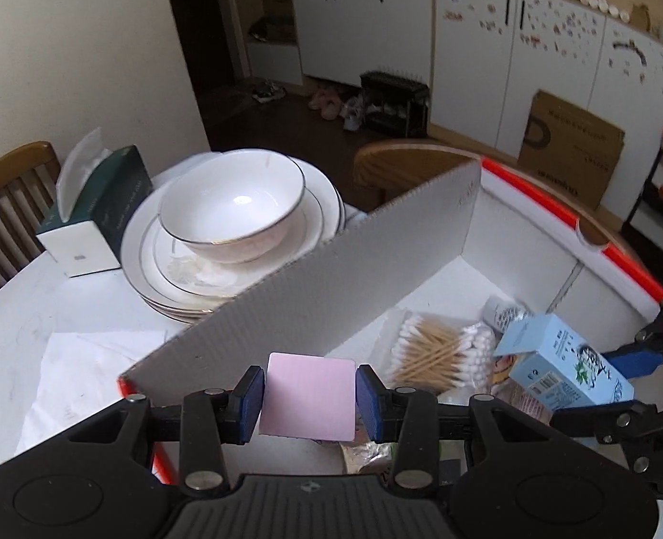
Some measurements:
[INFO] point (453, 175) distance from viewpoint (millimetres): 234
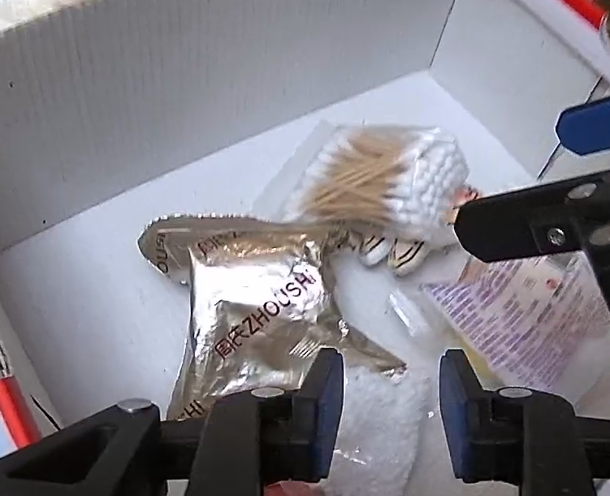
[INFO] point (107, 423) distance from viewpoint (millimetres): 93
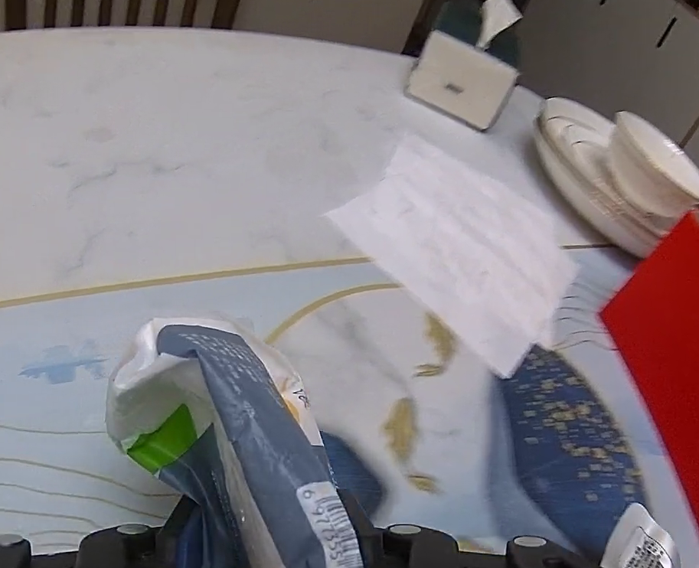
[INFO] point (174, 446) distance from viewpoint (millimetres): 120
